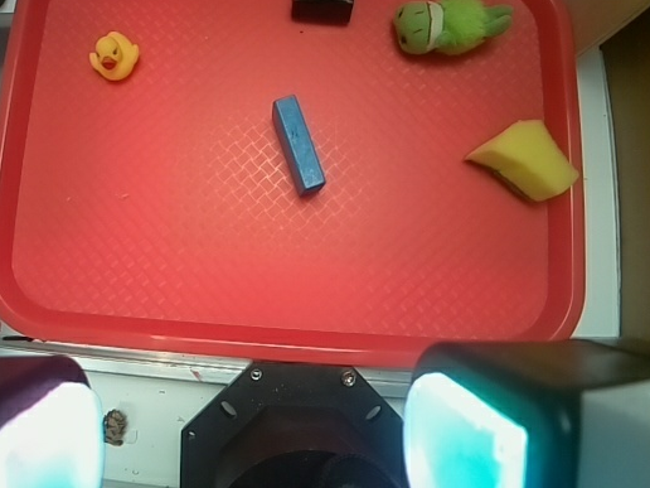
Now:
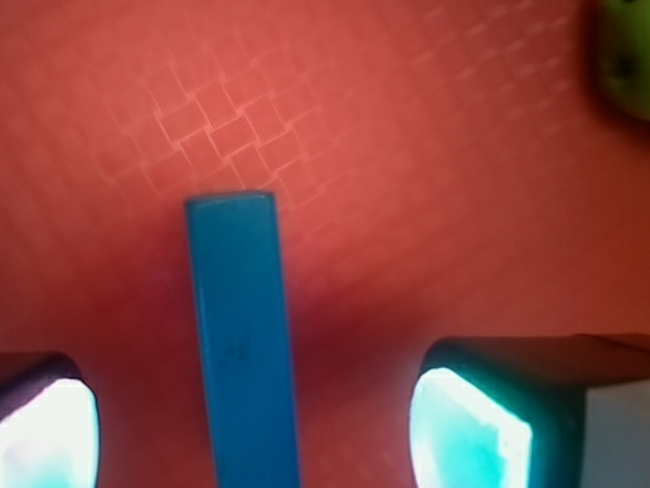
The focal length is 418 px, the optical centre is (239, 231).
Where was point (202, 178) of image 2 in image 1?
[263, 120]
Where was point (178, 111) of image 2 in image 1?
[251, 100]
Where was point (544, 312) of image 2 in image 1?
[414, 141]
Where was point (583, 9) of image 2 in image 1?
[393, 26]
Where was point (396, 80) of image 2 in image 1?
[322, 73]
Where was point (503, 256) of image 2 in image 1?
[385, 123]
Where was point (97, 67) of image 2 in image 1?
[222, 93]
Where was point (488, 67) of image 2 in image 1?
[356, 59]
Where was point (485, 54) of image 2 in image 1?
[354, 55]
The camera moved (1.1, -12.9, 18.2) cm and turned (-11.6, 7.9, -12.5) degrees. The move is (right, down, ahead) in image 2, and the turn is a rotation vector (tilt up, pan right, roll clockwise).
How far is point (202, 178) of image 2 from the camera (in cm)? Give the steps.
In image 1: (263, 120)
Lens distortion: small
With the camera's turn undone = (263, 120) rotated by (11.6, -7.9, 12.5) degrees = (240, 26)
Parallax in y = 26 - 178 = -152 px
Pixels from centre = 26 - 231 = -205 px
Depth = (focal length * move down - pixels from centre * move ahead) / parallax = (418 * (-12.9) - (-205) * 18.2) / (-152) = (-5392.2 - (-3731)) / (-152) = -1661.2 / (-152) = 10.9 cm
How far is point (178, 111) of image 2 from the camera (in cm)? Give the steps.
In image 1: (251, 100)
Lens distortion: small
With the camera's turn undone = (251, 100) rotated by (11.6, -7.9, 12.5) degrees = (232, 0)
Parallax in y = 0 - 111 = -111 px
Pixels from centre = 0 - 231 = -231 px
Depth = (focal length * move down - pixels from centre * move ahead) / parallax = (418 * (-12.9) - (-231) * 18.2) / (-111) = (-5392.2 - (-4204.2)) / (-111) = -1188 / (-111) = 10.7 cm
